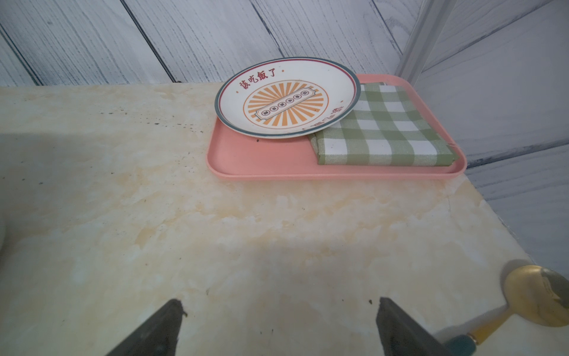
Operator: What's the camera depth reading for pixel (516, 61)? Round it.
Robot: approximately 0.23 m
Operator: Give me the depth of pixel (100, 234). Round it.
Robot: approximately 0.19 m
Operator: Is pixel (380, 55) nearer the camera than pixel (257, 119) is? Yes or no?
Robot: no
